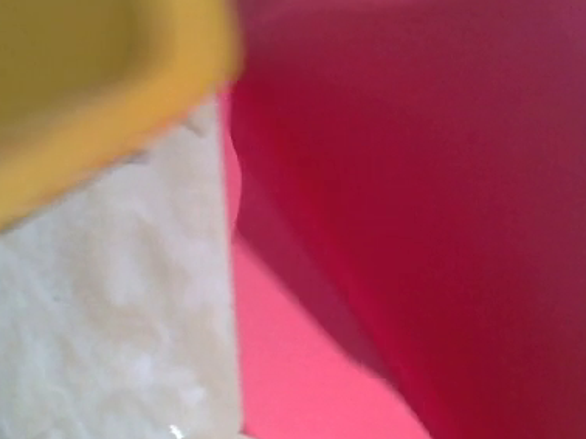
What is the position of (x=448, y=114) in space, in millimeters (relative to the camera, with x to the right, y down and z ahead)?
(25, -17, 98)

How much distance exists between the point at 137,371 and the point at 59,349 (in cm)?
6.9

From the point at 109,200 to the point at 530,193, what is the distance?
14.3cm

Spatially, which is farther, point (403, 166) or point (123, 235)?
point (123, 235)

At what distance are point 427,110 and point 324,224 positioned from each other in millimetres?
34

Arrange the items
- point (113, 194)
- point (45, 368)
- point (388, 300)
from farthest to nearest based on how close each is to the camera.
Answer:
point (45, 368) → point (113, 194) → point (388, 300)

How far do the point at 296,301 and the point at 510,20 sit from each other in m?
0.075

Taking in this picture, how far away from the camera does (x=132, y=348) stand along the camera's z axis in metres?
0.207

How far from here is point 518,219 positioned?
9.1 cm

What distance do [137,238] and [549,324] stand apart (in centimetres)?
13.1

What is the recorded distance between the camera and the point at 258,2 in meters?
0.129

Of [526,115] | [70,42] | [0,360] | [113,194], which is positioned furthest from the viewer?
[0,360]

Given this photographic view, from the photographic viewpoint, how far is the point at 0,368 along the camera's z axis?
33.5cm

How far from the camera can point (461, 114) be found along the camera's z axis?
0.316 feet

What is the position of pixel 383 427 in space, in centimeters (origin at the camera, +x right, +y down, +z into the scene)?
(1.9, 4.3, 12.2)

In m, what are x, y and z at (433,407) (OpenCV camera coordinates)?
(0.026, 0.035, 0.110)

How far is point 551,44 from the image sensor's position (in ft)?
0.273

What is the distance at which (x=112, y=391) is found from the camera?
0.226 m

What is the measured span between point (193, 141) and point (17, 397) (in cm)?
22.9

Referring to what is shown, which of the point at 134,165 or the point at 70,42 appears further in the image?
the point at 134,165

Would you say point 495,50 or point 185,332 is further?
point 185,332

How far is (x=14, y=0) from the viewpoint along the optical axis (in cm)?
4.7

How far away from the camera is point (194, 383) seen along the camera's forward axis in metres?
0.179
